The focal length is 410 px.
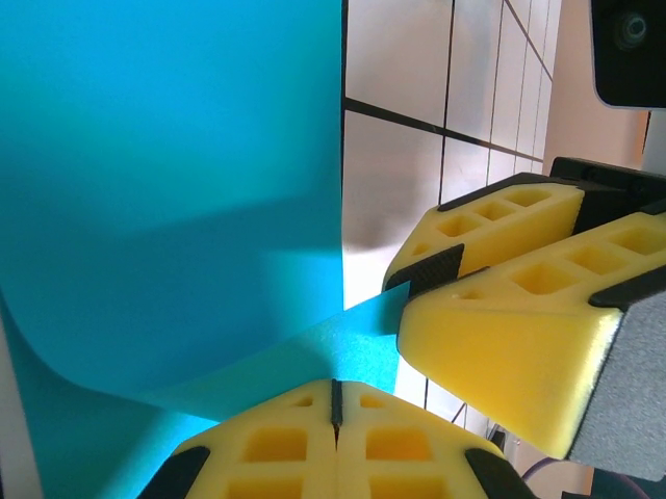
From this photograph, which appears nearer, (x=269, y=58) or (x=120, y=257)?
(x=120, y=257)

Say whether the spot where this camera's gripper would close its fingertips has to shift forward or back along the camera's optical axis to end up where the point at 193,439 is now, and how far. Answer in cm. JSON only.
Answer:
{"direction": "back", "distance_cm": 2.6}

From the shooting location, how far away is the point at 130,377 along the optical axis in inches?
3.23

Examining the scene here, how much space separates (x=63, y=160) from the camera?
0.067m

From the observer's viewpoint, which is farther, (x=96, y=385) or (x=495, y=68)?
(x=495, y=68)

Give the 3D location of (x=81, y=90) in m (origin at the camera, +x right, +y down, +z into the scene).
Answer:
(-0.042, -0.027, 0.068)

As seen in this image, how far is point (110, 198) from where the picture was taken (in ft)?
0.244

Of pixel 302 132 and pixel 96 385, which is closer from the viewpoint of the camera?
pixel 96 385

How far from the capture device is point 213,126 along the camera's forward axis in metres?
0.091

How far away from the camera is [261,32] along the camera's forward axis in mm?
100

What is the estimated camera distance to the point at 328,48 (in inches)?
4.81

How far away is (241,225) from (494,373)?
67 mm

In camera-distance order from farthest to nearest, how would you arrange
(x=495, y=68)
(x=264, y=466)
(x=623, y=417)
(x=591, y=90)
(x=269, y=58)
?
(x=591, y=90)
(x=495, y=68)
(x=269, y=58)
(x=623, y=417)
(x=264, y=466)

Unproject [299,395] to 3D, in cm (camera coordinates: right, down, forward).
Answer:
(-0.6, 2.9, 8.2)

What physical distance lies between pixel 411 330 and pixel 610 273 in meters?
0.041

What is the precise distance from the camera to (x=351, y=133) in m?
0.139

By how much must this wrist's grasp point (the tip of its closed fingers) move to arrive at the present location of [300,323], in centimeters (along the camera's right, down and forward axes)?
(-1.1, -1.2, 3.4)

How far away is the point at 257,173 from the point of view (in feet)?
0.343

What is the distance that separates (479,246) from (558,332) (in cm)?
3.5

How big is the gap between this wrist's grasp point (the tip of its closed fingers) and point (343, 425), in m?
0.023

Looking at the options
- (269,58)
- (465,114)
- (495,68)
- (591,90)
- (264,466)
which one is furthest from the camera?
(591,90)

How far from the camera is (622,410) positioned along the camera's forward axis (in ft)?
0.267

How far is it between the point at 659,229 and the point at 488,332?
4.7 cm

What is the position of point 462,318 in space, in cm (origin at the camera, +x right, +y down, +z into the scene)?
(2.7, 1.4, 8.4)

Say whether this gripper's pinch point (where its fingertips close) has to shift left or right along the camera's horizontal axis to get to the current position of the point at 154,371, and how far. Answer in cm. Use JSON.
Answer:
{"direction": "left", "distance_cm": 3.9}

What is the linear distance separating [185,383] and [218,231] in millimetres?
34

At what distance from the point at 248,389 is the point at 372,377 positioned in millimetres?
37
